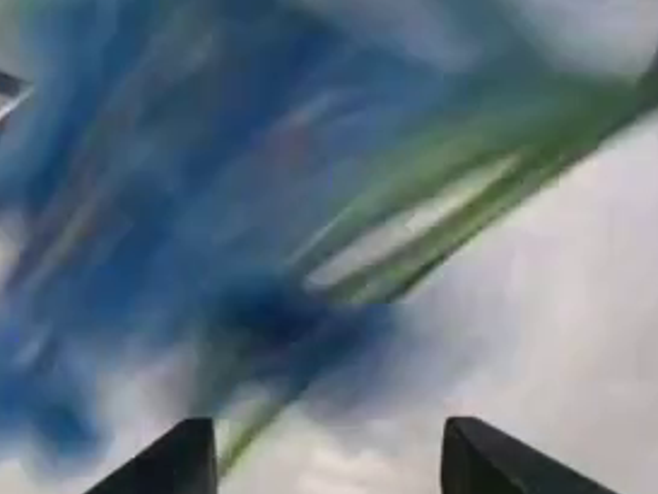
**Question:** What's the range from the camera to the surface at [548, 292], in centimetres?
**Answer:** Approximately 33 cm.

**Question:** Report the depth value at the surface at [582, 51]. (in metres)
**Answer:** Roughly 0.45 m from the viewpoint.

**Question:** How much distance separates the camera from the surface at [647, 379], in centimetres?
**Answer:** 30 cm from the camera.

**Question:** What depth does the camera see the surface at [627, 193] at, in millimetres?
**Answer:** Around 372 mm.

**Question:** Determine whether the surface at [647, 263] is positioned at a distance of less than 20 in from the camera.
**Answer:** Yes

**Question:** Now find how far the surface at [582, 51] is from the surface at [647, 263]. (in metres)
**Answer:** About 0.16 m.

